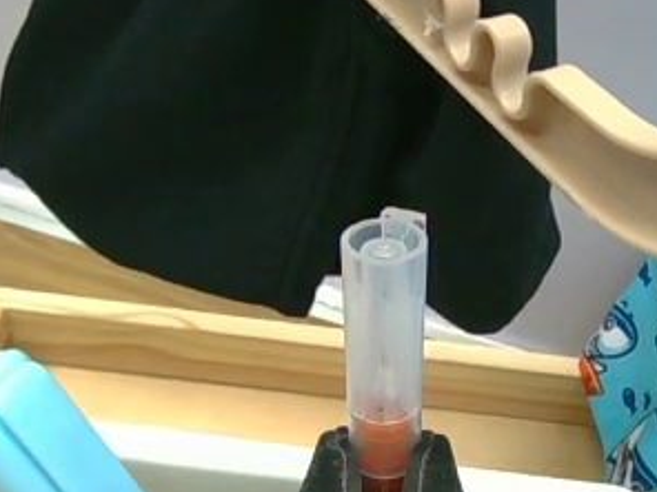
Query: Is the point at (311, 362) in excess of 0.8 m from the lens?
Result: Nope.
Query: Between the point at (473, 393) and the point at (63, 76), what's closest to the camera?
Result: The point at (63, 76).
Query: Verify: the point at (598, 439) has smaller depth from the camera than the point at (511, 275).
Result: Nope.
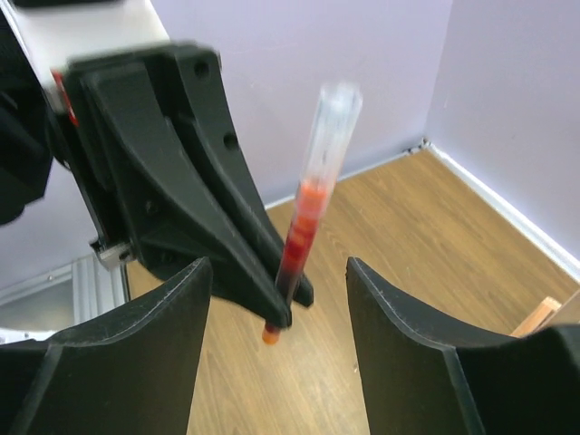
Query: Is the point at (200, 323) in excess of 0.06 m from the lens?
Result: Yep.
Query: Between the point at (362, 303) and the point at (3, 326), what's closest to the camera?
Result: The point at (362, 303).
Query: Verify: the point at (212, 94) has smaller depth from the camera than the point at (360, 201).
Result: Yep.
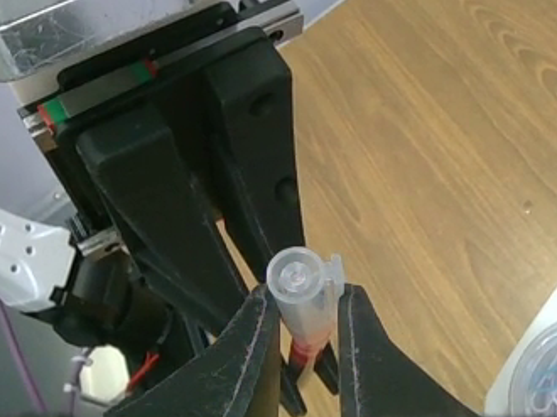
Query: Is the point at (83, 284) in excess of 0.26 m from the lens?
Result: Yep.
Query: Between the point at (26, 213) and the point at (213, 124), what's closest to the camera?
Result: The point at (213, 124).
Query: Verify: the point at (351, 184) has smaller depth from the camera than the point at (51, 367).
Result: Yep.
